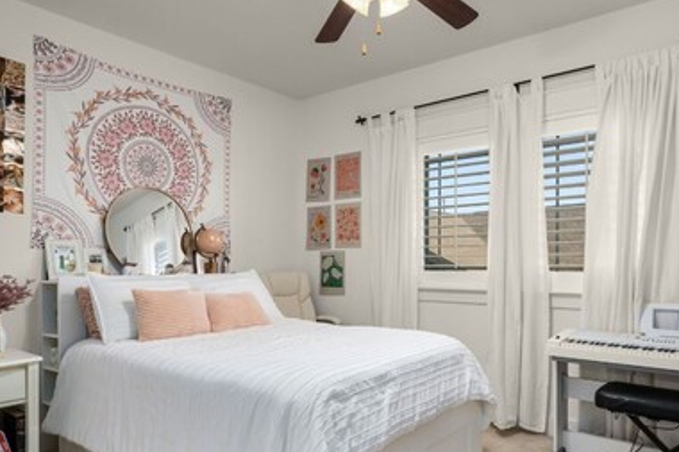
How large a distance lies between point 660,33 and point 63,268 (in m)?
3.98

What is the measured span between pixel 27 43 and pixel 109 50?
513mm

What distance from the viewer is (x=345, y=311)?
4.52m

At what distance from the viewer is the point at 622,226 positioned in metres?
3.00

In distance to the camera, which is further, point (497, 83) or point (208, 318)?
point (497, 83)

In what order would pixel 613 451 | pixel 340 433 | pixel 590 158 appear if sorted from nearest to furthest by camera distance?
pixel 340 433
pixel 613 451
pixel 590 158

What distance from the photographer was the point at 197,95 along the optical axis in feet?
13.6

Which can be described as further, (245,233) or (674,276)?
(245,233)

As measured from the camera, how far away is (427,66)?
4.15 m

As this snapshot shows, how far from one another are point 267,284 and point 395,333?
1.72 meters

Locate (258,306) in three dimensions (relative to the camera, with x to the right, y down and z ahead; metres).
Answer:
(-0.56, 0.57, 3.45)

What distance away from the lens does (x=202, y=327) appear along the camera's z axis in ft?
9.98

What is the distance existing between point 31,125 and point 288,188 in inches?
86.3

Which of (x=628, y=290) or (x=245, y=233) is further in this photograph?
(x=245, y=233)

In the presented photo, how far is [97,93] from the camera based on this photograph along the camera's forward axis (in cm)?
357

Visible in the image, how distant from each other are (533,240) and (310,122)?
2.49 m

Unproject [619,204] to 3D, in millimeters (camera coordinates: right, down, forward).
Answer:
(1733, -124, 3039)

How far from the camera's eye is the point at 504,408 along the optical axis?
3373 millimetres

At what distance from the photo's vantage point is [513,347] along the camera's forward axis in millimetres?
3411

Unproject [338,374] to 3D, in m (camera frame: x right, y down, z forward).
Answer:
(0.00, 0.57, 1.86)

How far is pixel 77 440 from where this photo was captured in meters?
2.60

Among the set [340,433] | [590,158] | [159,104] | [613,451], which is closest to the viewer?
[340,433]

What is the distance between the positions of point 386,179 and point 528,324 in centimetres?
164
